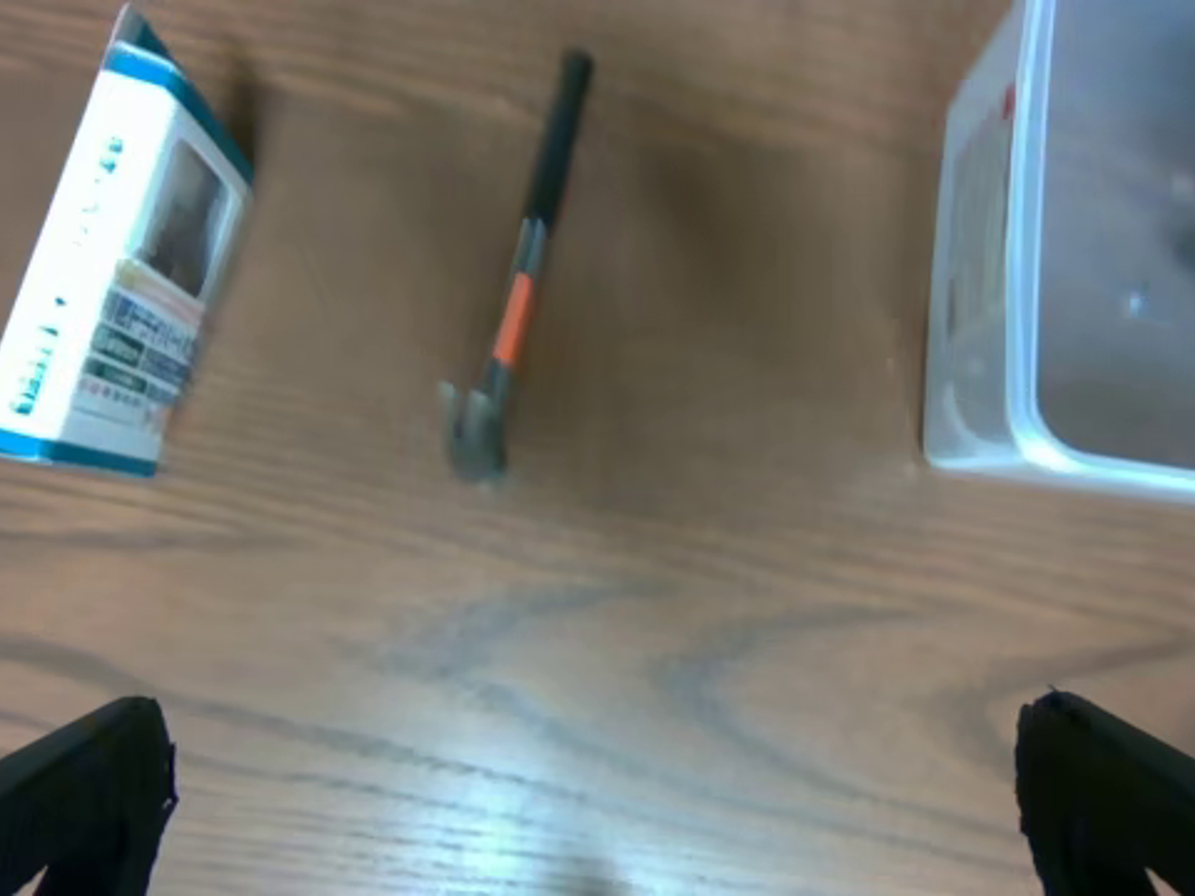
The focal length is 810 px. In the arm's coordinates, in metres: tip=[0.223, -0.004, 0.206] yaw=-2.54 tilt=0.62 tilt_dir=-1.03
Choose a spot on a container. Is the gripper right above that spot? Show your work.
Container: at (1124, 382)
Where the gripper would land: (587, 629)
Gap right in the picture: about 0.218 m
Gap up in the picture: about 0.102 m
Picture right, in the arm's axes = (cos(yaw), sin(yaw)) = (cos(-2.54), sin(-2.54)) = (-0.824, -0.566)
Picture up, in the arm's axes = (-sin(yaw), cos(yaw)) = (0.566, -0.824)
Move = gap right * picture right + gap up * picture up = 0.218 * (-0.824, -0.566) + 0.102 * (0.566, -0.824) = (-0.122, -0.207) m
Goal = tip + move = (0.223, -0.004) + (-0.122, -0.207) = (0.101, -0.211) m
Length of the move = sqrt((-0.122)^2 + (-0.207)^2) = 0.240 m
Lined up (within 0.02 m)? 0.240 >= 0.02, so no
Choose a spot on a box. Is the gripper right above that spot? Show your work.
Box: at (90, 374)
Where the gripper would land: (587, 629)
Gap right in the picture: about -0.159 m
Gap up in the picture: about 0.080 m
Picture right, in the arm's axes = (cos(yaw), sin(yaw)) = (cos(-2.54), sin(-2.54)) = (-0.824, -0.566)
Picture up, in the arm's axes = (-sin(yaw), cos(yaw)) = (0.566, -0.824)
Move = gap right * picture right + gap up * picture up = -0.159 * (-0.824, -0.566) + 0.080 * (0.566, -0.824) = (0.176, 0.024) m
Goal = tip + move = (0.223, -0.004) + (0.176, 0.024) = (0.399, 0.020) m
Length of the move = sqrt(0.176^2 + 0.024^2) = 0.178 m
Lined up (within 0.02 m)? 0.178 >= 0.02, so no
